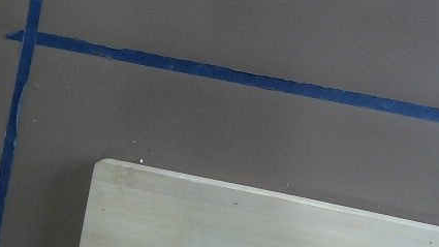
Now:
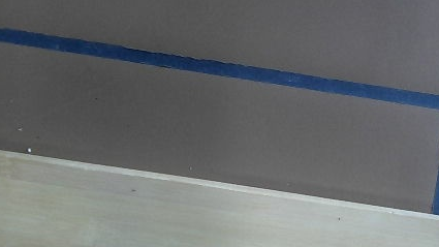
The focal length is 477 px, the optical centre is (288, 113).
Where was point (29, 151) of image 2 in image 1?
[141, 162]
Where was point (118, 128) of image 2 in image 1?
[222, 144]
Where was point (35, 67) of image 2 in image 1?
[151, 85]
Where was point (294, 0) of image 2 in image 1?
[393, 29]
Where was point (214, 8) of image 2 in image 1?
[316, 35]
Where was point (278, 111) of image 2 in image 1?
[373, 134]
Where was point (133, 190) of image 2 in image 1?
[236, 203]
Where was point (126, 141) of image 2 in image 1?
[229, 156]
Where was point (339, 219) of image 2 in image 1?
[430, 243]
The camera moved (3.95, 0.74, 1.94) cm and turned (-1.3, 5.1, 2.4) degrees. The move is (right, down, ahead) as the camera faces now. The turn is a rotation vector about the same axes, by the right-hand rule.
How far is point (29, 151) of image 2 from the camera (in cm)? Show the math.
In image 1: (141, 162)
Lens distortion: small
Corrected for the turn = (141, 162) rotated by (1.3, -5.1, -2.4) degrees = (96, 160)
Disparity in x = 96 - 29 = 67 px
Pixels from centre = 96 - 288 = -192 px
Depth = (focal length * move right - pixels from centre * move ahead) / disparity = (477 * 3.95 - (-192) * 1.94) / 67 = (1884.15 - (-372.48)) / 67 = 2256.63 / 67 = 33.7 cm
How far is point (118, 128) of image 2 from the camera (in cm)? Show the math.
In image 1: (222, 144)
Lens distortion: small
Corrected for the turn = (222, 144) rotated by (1.3, -5.1, -2.4) degrees = (179, 137)
Disparity in x = 179 - 118 = 61 px
Pixels from centre = 179 - 288 = -109 px
Depth = (focal length * move right - pixels from centre * move ahead) / disparity = (477 * 3.95 - (-109) * 1.94) / 61 = (1884.15 - (-211.46)) / 61 = 2095.61 / 61 = 34.4 cm
